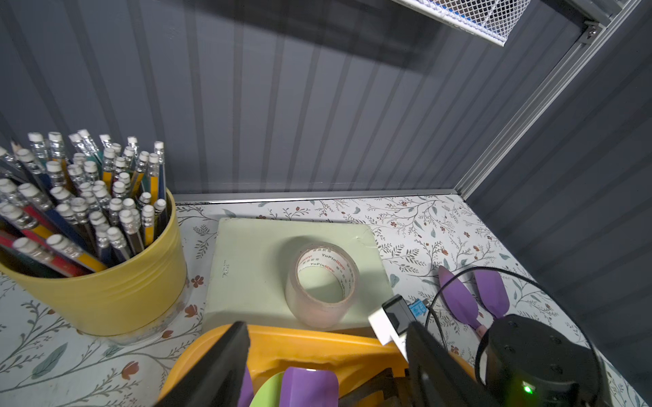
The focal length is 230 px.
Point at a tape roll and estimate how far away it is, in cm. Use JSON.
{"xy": [320, 314], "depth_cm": 27.8}
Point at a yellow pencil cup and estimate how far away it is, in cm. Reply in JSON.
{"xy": [112, 301], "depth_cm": 19.1}
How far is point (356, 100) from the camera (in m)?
0.432
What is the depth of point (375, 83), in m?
0.421
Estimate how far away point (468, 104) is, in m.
0.528
